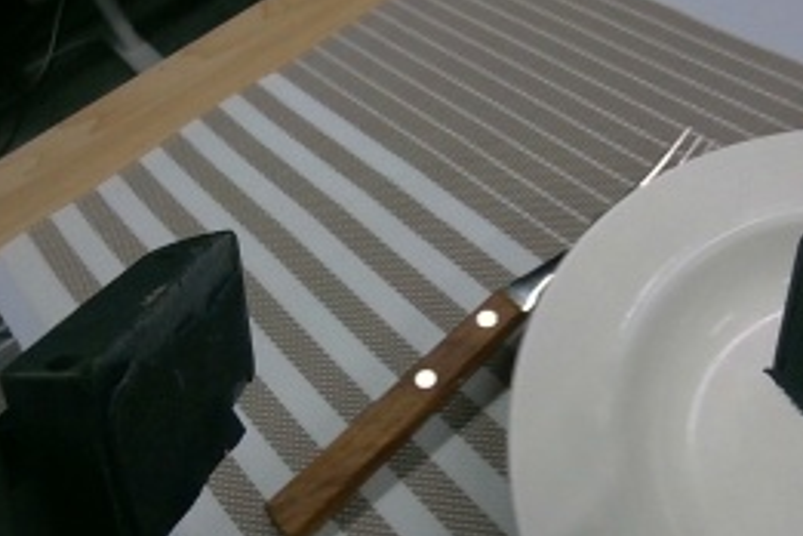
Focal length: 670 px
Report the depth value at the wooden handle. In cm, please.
19.4 centimetres

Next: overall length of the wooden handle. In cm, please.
9.7 centimetres

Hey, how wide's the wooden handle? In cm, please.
1.5 centimetres

